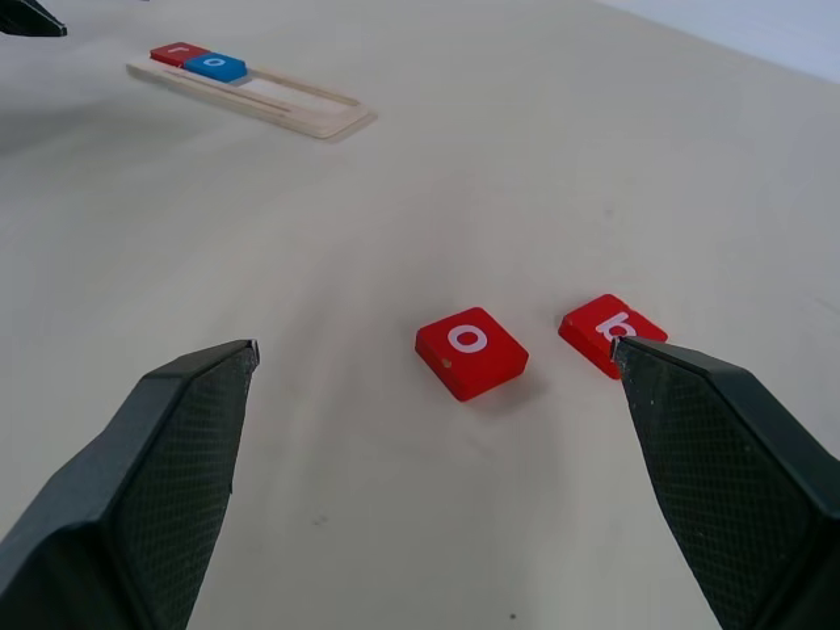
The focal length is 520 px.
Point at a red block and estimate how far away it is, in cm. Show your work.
Pixel: (176, 55)
Edge pixels: (150, 55), (200, 55)
Span in pixels = 200 - 150 = 50 px
Physical span ≈ 3.4 cm
Depth = focal length * physical span / span in pixels = 520 * 3.4 / 50 = 35.4 cm
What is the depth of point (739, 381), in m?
0.073
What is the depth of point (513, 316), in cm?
21.6
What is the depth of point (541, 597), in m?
0.135
